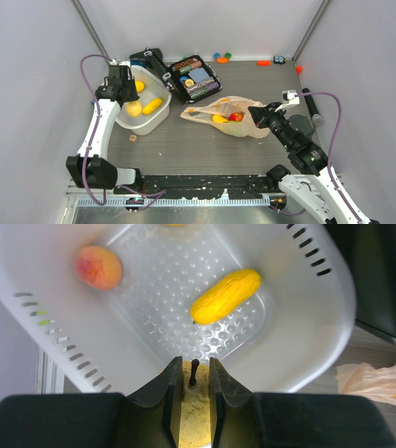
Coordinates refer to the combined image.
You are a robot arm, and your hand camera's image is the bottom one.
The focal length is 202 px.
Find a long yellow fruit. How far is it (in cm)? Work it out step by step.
Position in the image: (225, 295)
Opposite edges: (194, 321), (257, 271)
Size in pixels = sqrt((257 - 194)^2 + (321 - 271)^2) = 80 px
Actual size ≈ 12.2 cm
Depth = focal length * actual size / size in pixels = 202 * 12.2 / 80 = 30.8 cm
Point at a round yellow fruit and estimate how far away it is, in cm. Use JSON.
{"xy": [194, 427], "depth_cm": 14.5}
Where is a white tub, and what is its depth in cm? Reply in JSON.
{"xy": [308, 317], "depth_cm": 24.6}
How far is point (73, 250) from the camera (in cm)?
28.2
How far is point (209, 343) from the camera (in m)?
0.355
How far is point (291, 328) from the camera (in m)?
0.283
